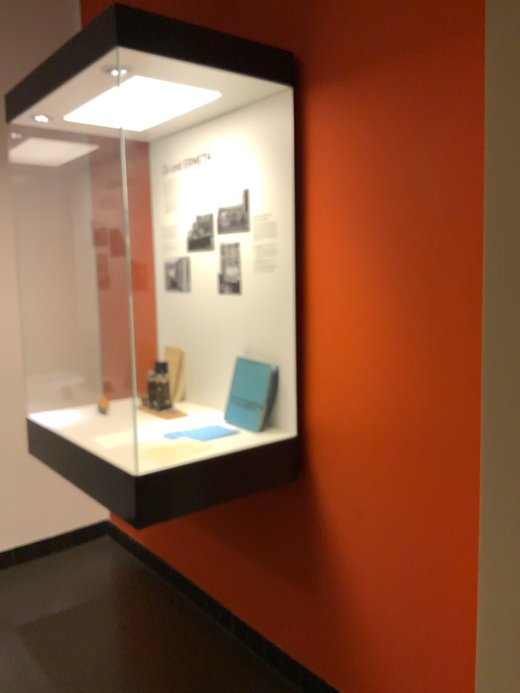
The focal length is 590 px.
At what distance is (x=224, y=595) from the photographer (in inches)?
93.7

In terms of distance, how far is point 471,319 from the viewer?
1.41 meters

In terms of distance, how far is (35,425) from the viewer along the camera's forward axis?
6.97 ft

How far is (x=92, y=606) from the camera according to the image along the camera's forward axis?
8.38ft

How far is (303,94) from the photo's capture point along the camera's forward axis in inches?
70.2

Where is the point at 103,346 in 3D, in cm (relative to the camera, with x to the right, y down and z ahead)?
(-84, 4, 315)

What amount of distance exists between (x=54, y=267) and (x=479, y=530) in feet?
7.92

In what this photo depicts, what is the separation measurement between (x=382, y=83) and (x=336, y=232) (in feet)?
1.37

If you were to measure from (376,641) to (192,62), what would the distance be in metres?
1.73

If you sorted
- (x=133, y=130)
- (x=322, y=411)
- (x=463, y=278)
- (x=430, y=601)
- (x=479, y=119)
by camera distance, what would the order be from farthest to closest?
(x=133, y=130), (x=322, y=411), (x=430, y=601), (x=463, y=278), (x=479, y=119)

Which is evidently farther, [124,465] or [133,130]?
[133,130]

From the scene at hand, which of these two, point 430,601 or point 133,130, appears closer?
point 430,601

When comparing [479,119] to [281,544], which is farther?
[281,544]

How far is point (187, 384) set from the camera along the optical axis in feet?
8.05

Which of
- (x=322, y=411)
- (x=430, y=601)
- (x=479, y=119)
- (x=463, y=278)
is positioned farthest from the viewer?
(x=322, y=411)

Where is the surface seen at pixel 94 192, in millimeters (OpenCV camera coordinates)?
(-841, -752, 3004)

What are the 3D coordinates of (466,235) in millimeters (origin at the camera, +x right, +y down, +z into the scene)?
(495, -247, 1401)

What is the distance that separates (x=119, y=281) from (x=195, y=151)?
0.95m

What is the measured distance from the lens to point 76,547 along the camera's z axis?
309 centimetres

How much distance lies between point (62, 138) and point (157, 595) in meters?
2.14

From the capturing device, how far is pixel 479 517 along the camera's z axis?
130 cm

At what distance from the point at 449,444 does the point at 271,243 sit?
0.85m

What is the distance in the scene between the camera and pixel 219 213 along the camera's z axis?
2.16 m
